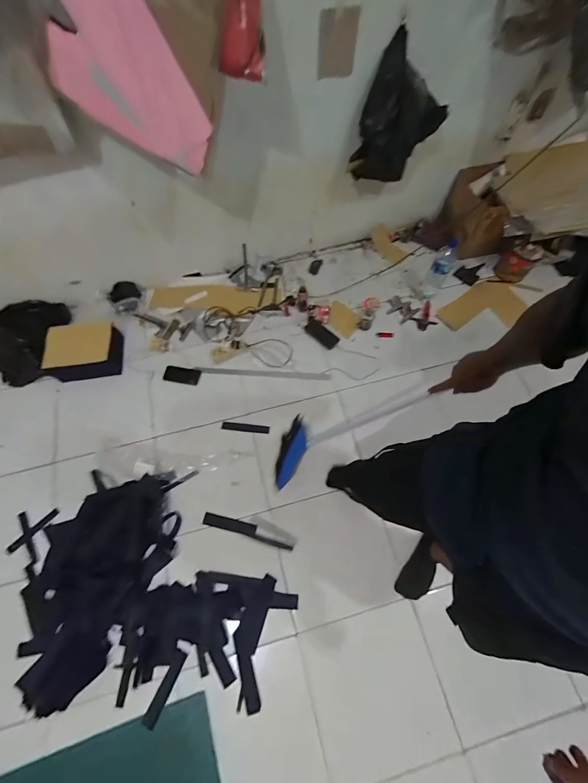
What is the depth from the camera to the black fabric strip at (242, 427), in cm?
138.0
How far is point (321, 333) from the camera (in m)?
1.554
